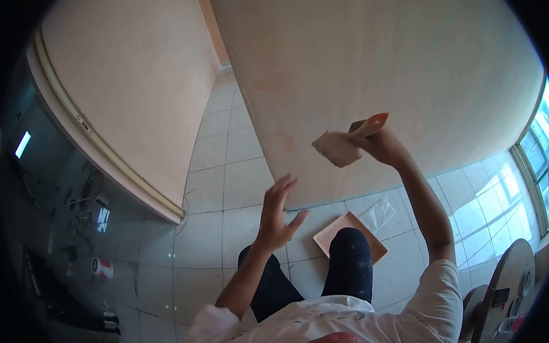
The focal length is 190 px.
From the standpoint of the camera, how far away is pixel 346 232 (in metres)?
0.67

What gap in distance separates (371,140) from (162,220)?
56.15 inches

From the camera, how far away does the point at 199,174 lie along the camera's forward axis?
1382mm

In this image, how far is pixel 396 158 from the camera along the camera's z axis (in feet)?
0.98

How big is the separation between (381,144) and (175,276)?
1287 mm

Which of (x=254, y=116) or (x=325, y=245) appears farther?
(x=325, y=245)

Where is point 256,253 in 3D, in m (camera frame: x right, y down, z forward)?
(-0.041, 0.185, 0.386)

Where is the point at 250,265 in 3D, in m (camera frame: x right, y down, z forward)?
(-0.057, 0.218, 0.386)

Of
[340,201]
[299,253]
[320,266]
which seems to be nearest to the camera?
[320,266]

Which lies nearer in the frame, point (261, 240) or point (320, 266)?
point (261, 240)

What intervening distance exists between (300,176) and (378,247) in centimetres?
64.3

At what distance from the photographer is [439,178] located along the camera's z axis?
0.96 m

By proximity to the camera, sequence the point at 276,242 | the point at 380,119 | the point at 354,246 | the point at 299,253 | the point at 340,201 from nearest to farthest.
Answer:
the point at 380,119 < the point at 276,242 < the point at 354,246 < the point at 299,253 < the point at 340,201

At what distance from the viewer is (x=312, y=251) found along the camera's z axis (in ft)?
2.98

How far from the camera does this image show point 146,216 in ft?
3.90

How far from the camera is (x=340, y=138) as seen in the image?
343 mm

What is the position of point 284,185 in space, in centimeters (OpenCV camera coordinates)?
(2.2, 3.0, 39.7)

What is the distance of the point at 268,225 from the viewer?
1.276 ft

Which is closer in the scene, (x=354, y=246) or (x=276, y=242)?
(x=276, y=242)

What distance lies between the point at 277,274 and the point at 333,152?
0.49 metres

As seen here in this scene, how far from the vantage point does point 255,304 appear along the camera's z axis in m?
0.54

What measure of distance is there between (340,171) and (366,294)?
571 millimetres

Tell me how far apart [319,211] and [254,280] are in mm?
715
